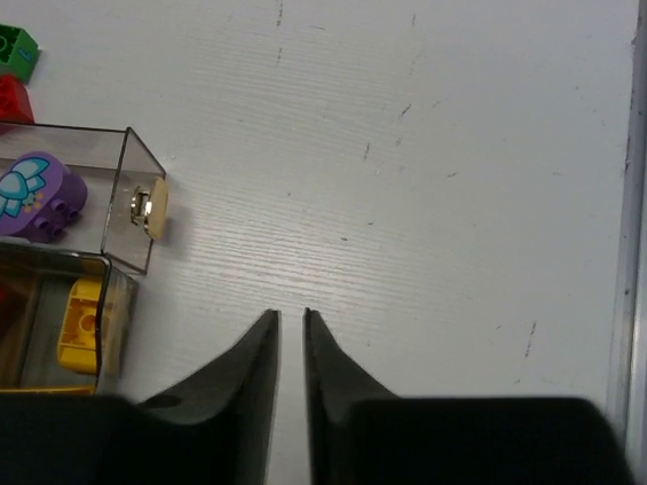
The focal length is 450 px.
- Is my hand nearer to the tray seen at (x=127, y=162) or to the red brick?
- The tray.
